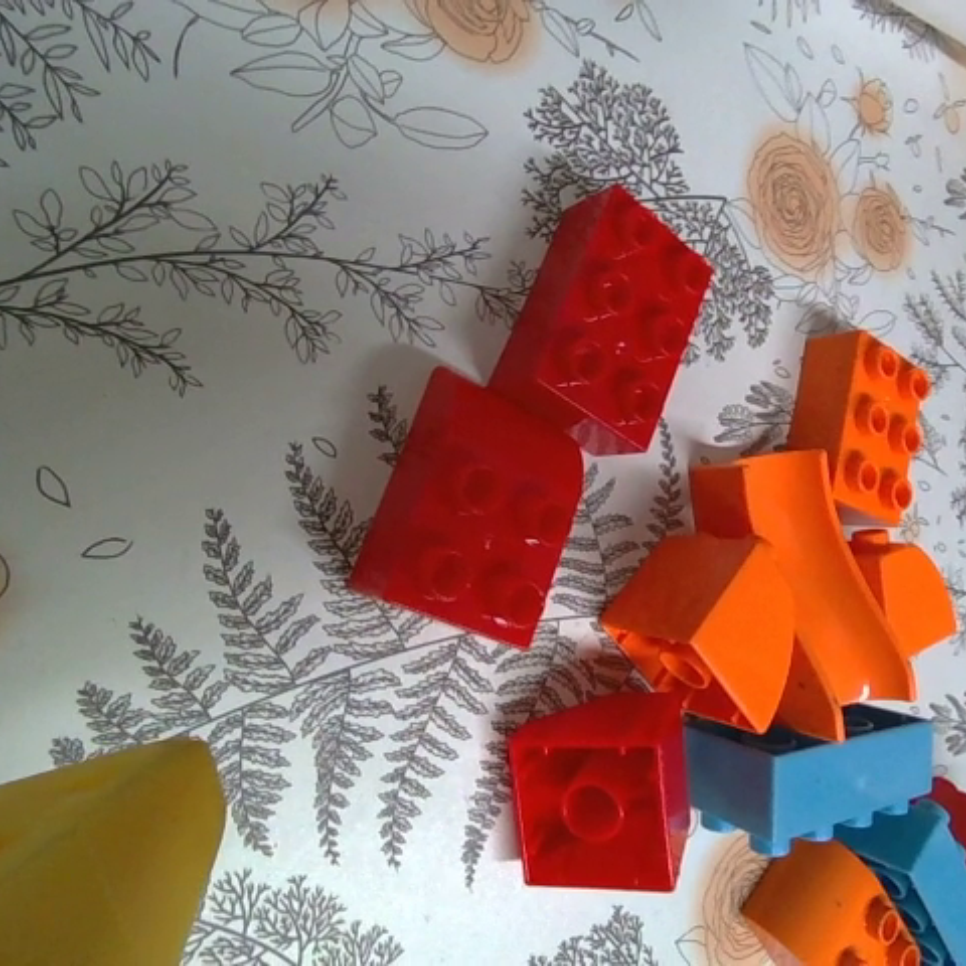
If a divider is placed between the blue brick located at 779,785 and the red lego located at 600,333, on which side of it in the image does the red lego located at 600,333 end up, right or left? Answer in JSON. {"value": "left"}
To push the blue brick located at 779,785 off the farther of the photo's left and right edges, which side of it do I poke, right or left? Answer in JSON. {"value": "right"}
